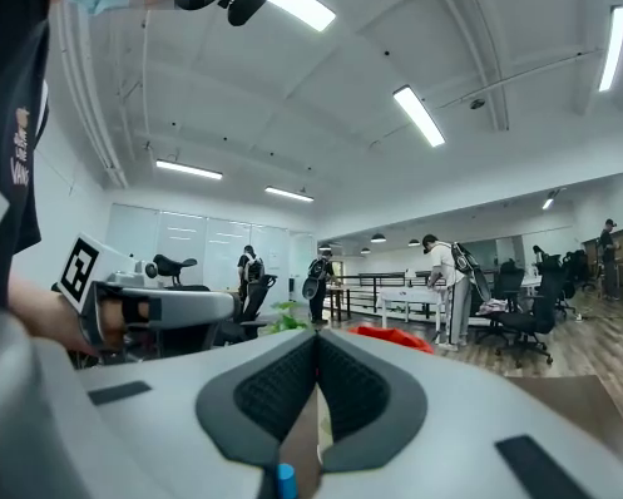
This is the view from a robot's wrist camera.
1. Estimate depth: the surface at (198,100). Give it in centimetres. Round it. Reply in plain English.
In camera coordinates, the surface at (198,100) has a depth of 235 cm.
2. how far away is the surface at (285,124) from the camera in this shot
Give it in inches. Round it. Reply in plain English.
The surface at (285,124) sits 122 in from the camera.
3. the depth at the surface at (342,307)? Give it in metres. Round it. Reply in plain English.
From where the picture was taken, the surface at (342,307) is about 5.02 m away.
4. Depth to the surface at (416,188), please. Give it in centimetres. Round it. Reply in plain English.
The depth of the surface at (416,188) is 355 cm.
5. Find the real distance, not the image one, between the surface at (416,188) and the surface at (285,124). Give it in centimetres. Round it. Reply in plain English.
The surface at (285,124) lies at a distance from the surface at (416,188) of about 297 cm.
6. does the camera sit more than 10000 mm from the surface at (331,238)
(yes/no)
No.
